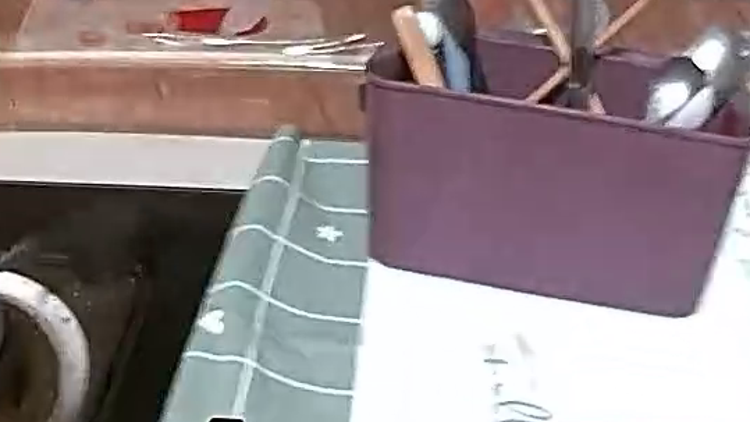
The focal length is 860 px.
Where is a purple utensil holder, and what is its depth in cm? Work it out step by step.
Location: (498, 190)
Opposite edges: (366, 137), (733, 198)
Span in pixels = sqrt((733 - 366)**2 + (198 - 137)**2) = 372 px
True span ~ 17.8 cm
Depth = focal length * true span / span in pixels = 860 * 17.8 / 372 = 41.2 cm
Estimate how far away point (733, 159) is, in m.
0.372
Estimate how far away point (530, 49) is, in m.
0.444
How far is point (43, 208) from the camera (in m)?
0.474
